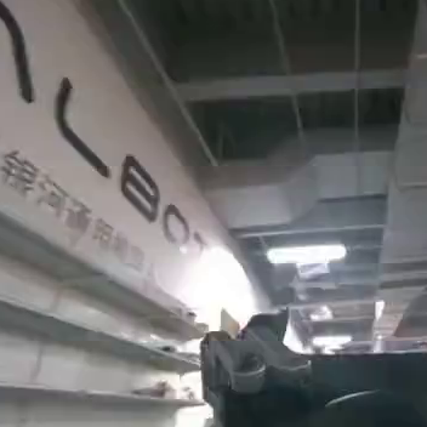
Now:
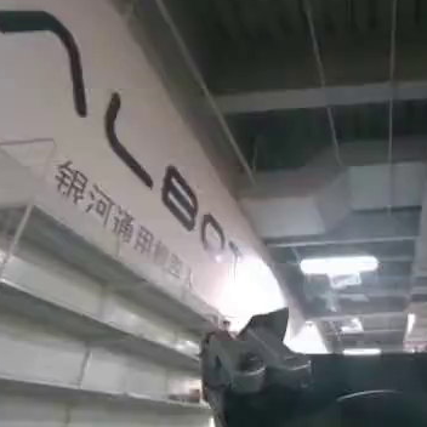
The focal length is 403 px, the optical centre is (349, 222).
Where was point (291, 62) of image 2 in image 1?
[254, 49]
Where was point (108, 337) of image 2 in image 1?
[65, 334]
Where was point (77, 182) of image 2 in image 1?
[25, 173]
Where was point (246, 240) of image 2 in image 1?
[212, 231]
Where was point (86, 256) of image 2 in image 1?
[39, 251]
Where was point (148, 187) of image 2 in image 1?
[105, 178]
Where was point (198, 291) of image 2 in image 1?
[160, 284]
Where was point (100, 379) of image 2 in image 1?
[55, 376]
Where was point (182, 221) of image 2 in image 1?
[143, 212]
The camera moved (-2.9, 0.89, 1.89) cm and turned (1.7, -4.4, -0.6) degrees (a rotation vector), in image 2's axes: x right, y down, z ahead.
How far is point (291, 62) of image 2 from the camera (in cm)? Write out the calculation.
Same point in image 1: (254, 49)
Lens distortion: small
With the camera's turn undone = (254, 49) rotated by (-1.7, 4.4, 0.6) degrees = (289, 65)
Disparity in y = 65 - 62 = 3 px, too small to triangulate
Depth ≈ 424.3 cm
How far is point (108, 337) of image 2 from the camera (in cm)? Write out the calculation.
Same point in image 1: (65, 334)
Lens distortion: small
With the camera's turn undone = (65, 334) rotated by (-1.7, 4.4, 0.6) degrees = (106, 338)
Disparity in x = 106 - 108 = -2 px, too small to triangulate
Depth ≈ 237.5 cm
